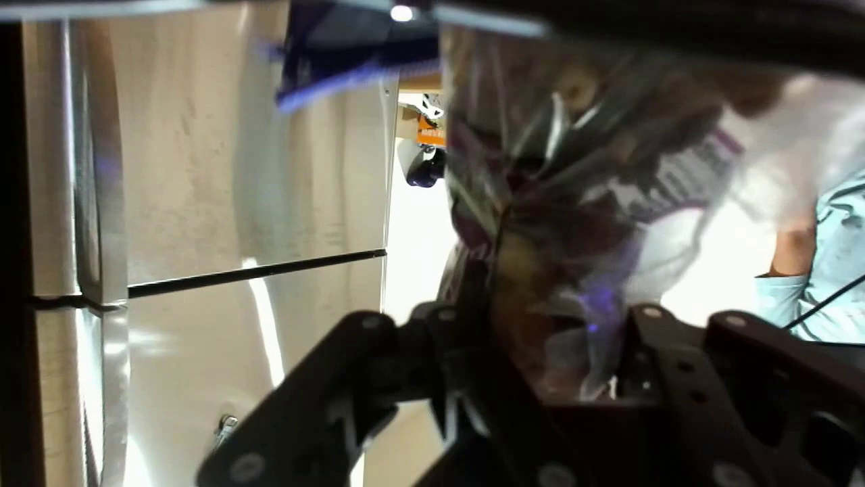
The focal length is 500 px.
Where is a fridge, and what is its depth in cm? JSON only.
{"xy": [203, 200], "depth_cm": 88.2}
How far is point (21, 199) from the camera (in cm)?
70.3
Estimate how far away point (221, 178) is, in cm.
90.0
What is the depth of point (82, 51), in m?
0.663
